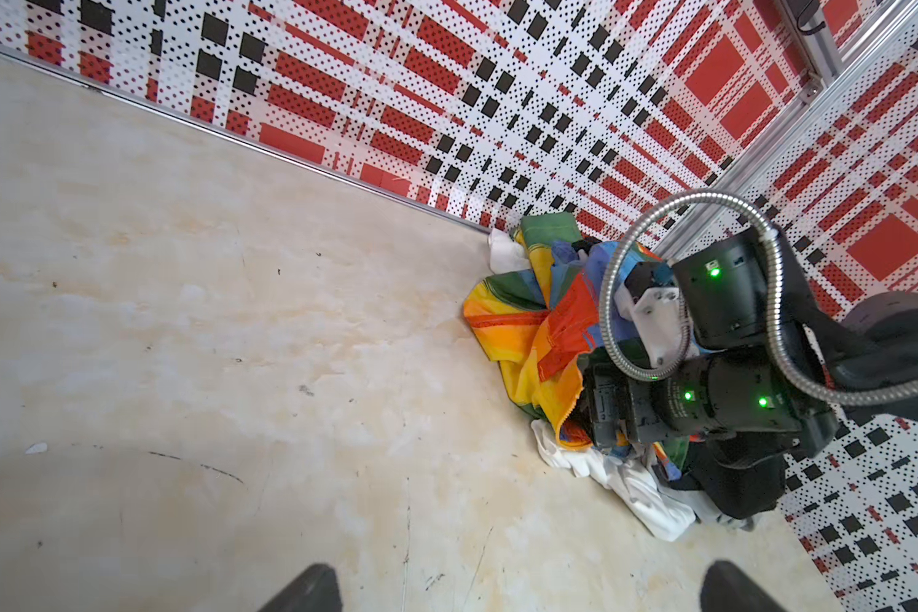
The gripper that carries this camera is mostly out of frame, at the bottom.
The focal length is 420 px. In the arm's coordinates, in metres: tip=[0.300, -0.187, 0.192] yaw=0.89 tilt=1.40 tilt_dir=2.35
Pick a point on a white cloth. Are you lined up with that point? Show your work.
White cloth: at (628, 479)
Going straight down, the gripper lands: below the image
Gap right in the image ≈ 0.231 m
Gap up in the image ≈ 0.210 m
Image right, in the arm's axes = (cos(yaw), sin(yaw)) = (cos(0.89), sin(0.89)) = (0.629, 0.777)
Image up, in the arm's axes = (-sin(yaw), cos(yaw)) = (-0.777, 0.629)
Move = gap right × image right + gap up × image up = 0.231 × (0.629, 0.777) + 0.210 × (-0.777, 0.629) = (-0.018, 0.312) m
New position = tip + move = (0.300, -0.187) + (-0.018, 0.312) = (0.282, 0.125) m
Distance to move = √((-0.018)² + 0.312²) = 0.313 m
Lined up (within 0.02 m)? 0.313 ≥ 0.02, so no
